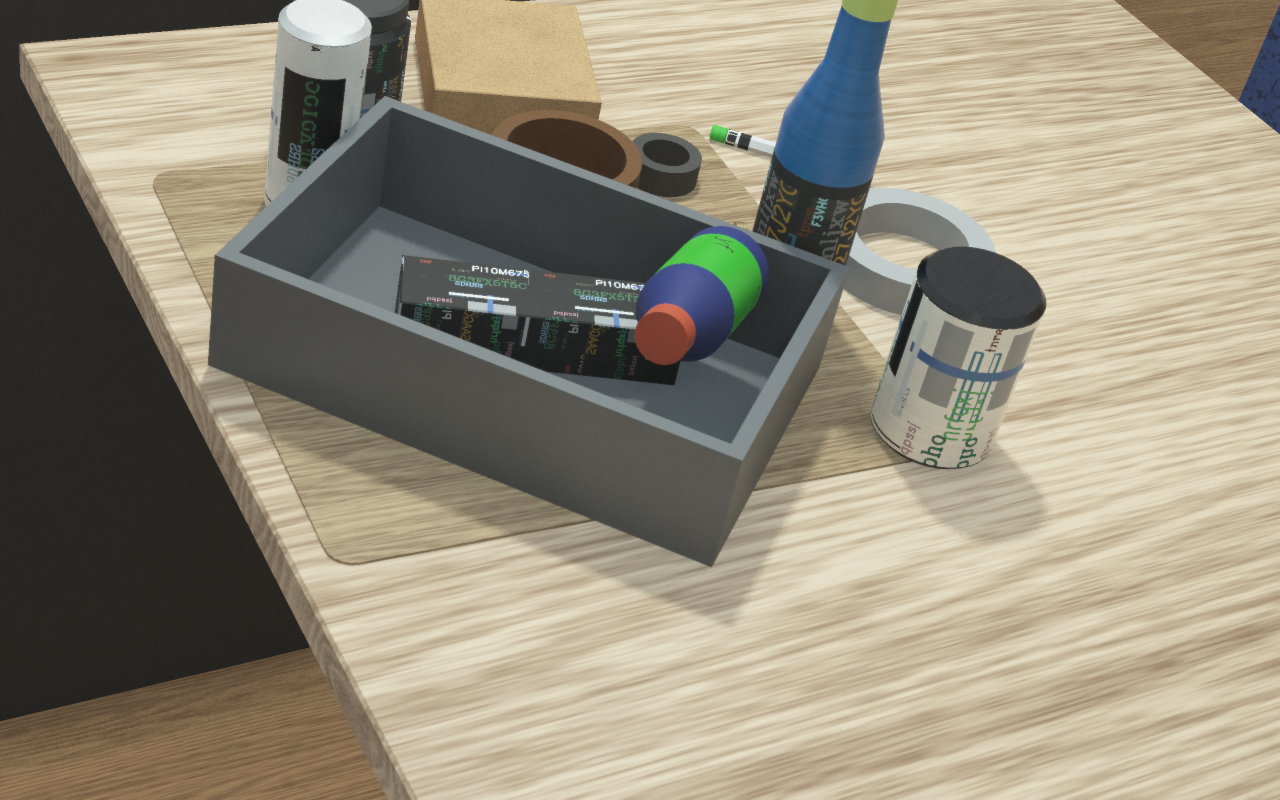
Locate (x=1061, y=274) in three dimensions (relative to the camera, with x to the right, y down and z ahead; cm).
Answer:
(28.2, -8.4, 134.0)

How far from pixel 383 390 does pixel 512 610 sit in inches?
5.77

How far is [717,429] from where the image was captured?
113.7cm

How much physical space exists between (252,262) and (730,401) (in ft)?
0.938

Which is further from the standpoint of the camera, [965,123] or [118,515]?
[118,515]

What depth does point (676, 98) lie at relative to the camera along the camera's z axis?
142.7 cm

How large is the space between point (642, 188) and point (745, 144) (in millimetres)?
101

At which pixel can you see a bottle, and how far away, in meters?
(830,140), 1.131 meters

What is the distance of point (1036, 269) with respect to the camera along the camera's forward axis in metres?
1.339

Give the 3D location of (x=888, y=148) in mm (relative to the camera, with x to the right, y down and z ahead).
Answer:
(177, -179, 1427)

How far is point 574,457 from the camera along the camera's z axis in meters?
1.044

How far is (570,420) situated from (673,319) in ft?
0.259

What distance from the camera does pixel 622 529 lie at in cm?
106.0

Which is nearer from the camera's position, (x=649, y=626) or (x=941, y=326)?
(x=649, y=626)

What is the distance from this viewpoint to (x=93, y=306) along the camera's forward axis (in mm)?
1689

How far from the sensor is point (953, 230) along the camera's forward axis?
4.330 feet

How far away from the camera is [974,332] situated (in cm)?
108.6

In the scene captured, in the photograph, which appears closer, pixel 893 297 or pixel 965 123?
pixel 893 297
